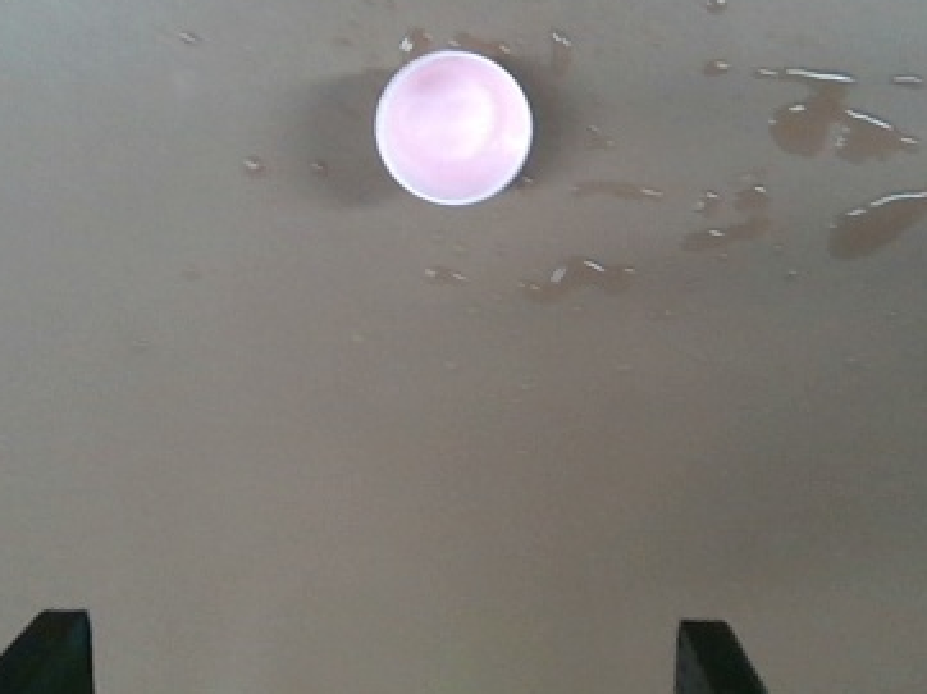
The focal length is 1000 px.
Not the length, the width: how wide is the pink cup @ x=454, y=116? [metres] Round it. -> 0.08 metres
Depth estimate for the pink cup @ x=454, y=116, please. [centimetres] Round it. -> 53 centimetres
